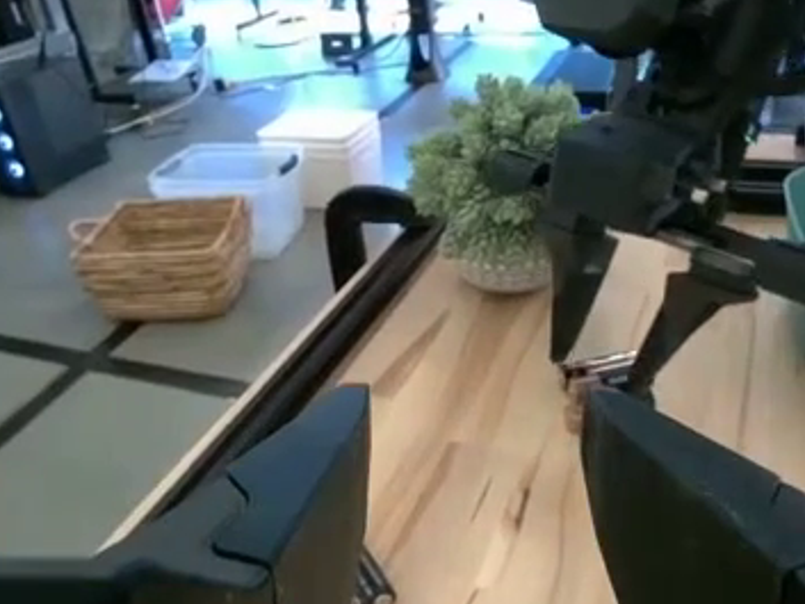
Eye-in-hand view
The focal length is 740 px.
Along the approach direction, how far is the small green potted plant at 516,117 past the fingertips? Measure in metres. 0.381 m
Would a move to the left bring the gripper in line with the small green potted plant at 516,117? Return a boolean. False
